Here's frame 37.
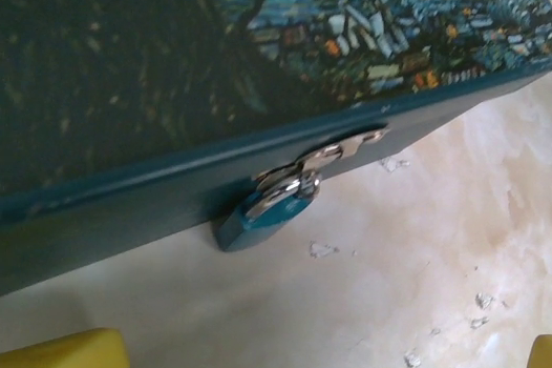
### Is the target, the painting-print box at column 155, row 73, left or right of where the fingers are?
Left

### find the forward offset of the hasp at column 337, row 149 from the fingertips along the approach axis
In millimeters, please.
12 mm

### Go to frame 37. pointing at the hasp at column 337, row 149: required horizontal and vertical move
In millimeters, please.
2 mm to the right, then 44 mm up

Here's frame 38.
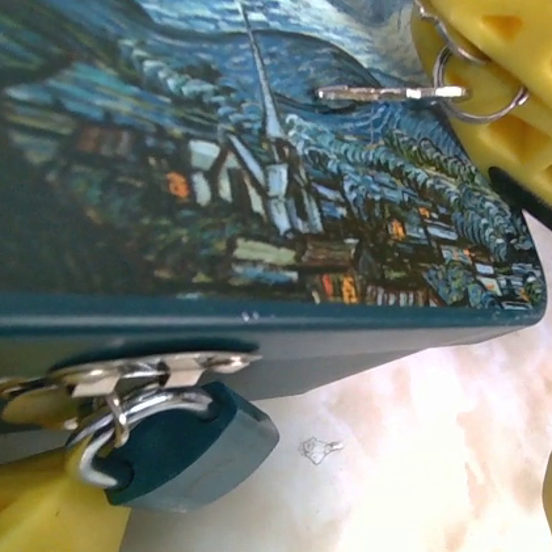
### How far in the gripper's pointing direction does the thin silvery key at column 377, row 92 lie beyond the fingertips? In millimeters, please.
19 mm

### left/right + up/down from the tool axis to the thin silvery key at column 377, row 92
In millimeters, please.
6 mm to the right, then 63 mm up

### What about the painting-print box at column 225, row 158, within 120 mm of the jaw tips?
Yes

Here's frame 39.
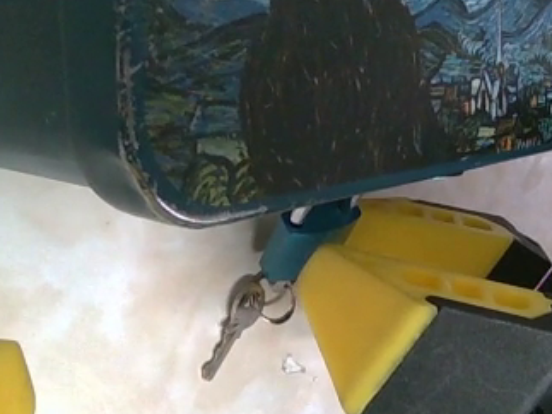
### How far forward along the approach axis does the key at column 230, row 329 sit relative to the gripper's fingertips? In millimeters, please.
84 mm

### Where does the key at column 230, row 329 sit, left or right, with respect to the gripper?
Left

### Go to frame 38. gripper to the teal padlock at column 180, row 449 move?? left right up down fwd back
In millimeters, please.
23 mm to the left, then 17 mm up, then 13 mm back

